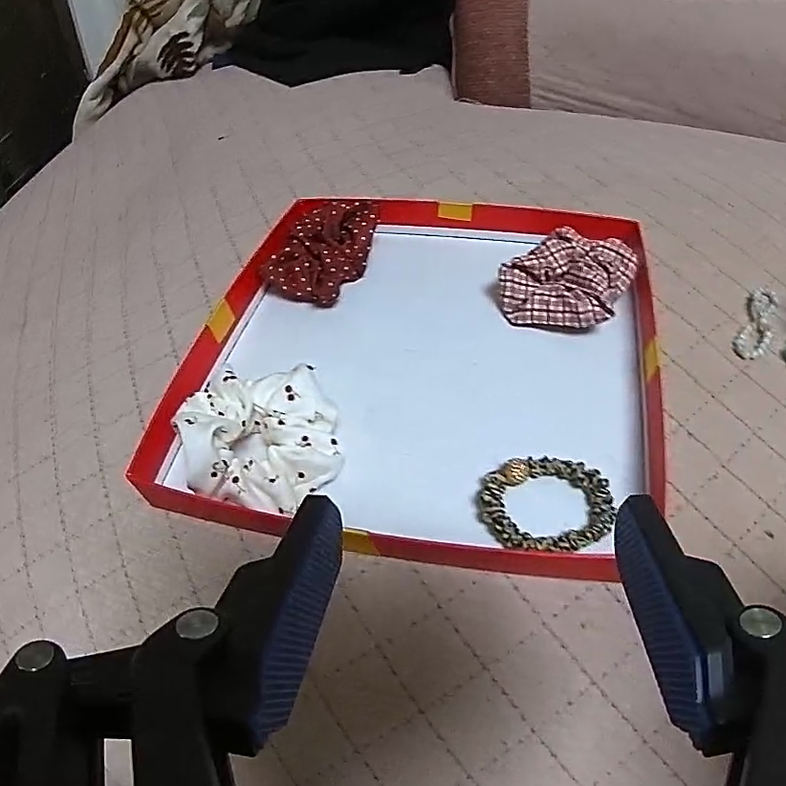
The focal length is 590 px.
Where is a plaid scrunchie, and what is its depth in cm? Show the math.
Pixel: (564, 286)
Opposite edges: (497, 271), (630, 286)
Size in the image = √((630 − 497)² + (286 − 271)²) = 134 px
Actual size ≈ 8.6 cm
Depth = focal length × actual size ÷ size in the image = 590 × 8.6 ÷ 134 = 37.9 cm
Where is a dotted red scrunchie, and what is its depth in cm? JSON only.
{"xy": [320, 252], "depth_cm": 36.4}
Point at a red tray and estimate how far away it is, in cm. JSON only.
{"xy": [643, 332], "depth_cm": 34.5}
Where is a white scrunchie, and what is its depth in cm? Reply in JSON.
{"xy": [258, 439], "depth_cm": 27.1}
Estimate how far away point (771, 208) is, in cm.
47.4
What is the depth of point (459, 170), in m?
0.520
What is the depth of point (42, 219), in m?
0.512
